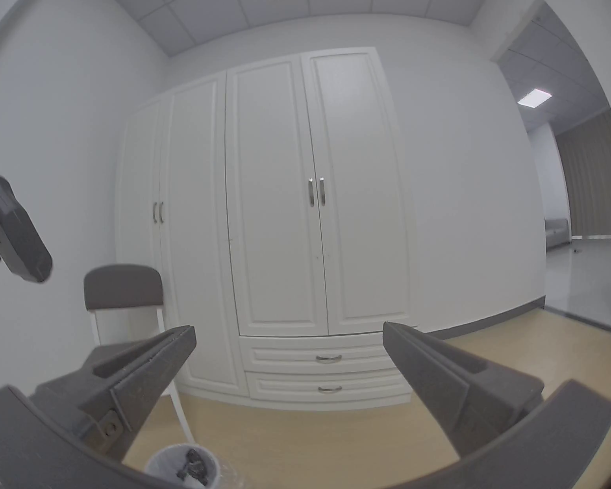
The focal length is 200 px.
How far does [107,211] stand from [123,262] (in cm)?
46.6

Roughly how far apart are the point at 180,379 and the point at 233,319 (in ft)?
1.877

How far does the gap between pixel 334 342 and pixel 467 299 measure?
1185 millimetres

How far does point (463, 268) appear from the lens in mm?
1292

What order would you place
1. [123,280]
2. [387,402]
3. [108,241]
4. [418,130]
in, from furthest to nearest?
[418,130], [108,241], [387,402], [123,280]

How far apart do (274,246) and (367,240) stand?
0.375 m

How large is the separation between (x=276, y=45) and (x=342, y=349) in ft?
7.458

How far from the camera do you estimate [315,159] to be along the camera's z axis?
80.3 centimetres

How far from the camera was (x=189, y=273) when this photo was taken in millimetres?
875

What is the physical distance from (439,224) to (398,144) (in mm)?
803

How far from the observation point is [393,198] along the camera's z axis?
30.98 inches

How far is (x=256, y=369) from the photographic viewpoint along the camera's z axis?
86.3cm

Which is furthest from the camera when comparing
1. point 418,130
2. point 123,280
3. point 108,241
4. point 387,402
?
point 418,130

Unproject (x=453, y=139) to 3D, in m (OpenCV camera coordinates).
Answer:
(1.134, -0.753, 1.237)

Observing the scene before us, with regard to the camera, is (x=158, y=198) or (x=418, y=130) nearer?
(x=158, y=198)

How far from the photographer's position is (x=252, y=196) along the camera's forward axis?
0.832 meters

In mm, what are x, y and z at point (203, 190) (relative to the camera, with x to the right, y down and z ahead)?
(-467, -244, 847)

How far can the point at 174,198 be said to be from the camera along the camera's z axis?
0.862 metres

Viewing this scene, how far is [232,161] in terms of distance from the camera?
82.9 cm

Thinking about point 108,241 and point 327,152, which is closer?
point 327,152

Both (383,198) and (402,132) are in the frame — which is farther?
(402,132)

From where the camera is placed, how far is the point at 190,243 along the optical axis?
34.12 inches

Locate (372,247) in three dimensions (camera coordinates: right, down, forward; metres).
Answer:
(0.267, 0.015, 0.806)
